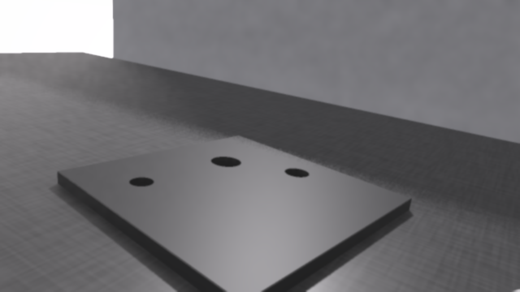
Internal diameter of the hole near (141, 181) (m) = 0.016
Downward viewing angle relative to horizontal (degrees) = 17
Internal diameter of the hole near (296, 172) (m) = 0.020
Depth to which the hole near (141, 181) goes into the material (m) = 0.005
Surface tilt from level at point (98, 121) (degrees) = 0
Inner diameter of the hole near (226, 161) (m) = 0.025
